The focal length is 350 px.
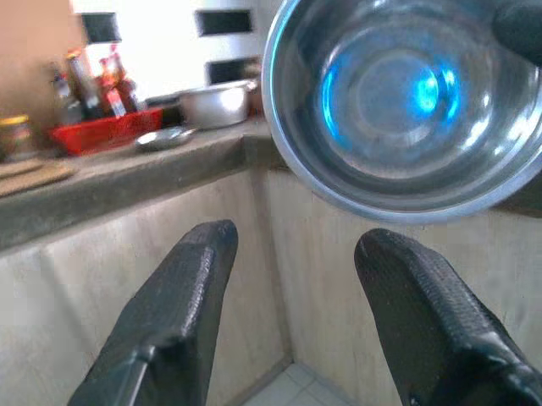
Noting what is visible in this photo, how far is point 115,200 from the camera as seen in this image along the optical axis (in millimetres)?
700

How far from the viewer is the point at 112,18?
1.134m

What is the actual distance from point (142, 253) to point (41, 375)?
0.300 meters

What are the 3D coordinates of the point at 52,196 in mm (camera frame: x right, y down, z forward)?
(-404, -8, 628)

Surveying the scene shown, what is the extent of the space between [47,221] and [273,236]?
21.66 inches

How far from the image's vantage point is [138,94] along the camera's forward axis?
1.038 metres

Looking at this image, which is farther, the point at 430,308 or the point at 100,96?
the point at 100,96

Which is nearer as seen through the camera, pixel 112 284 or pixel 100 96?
pixel 112 284

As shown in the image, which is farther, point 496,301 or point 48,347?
point 48,347

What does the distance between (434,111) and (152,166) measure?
655 mm

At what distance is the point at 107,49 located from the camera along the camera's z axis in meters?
1.141

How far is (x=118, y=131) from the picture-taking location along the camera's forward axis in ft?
3.279

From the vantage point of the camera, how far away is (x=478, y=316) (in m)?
0.060

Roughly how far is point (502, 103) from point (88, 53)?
1.256m

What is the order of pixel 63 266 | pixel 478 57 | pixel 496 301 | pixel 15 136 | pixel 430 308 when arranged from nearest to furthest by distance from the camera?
1. pixel 430 308
2. pixel 478 57
3. pixel 496 301
4. pixel 63 266
5. pixel 15 136

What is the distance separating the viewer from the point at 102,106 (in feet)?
3.308

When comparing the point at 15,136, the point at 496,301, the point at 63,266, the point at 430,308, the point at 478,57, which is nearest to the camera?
the point at 430,308

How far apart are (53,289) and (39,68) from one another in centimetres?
73.3

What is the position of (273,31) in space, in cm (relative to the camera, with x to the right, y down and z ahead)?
(0.0, -7.4, 15.0)

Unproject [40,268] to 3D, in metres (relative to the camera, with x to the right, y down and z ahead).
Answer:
(-0.434, 0.126, 0.639)

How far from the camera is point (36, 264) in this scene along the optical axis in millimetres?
635

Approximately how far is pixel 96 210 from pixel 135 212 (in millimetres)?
76

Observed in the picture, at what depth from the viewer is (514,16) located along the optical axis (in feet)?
0.460
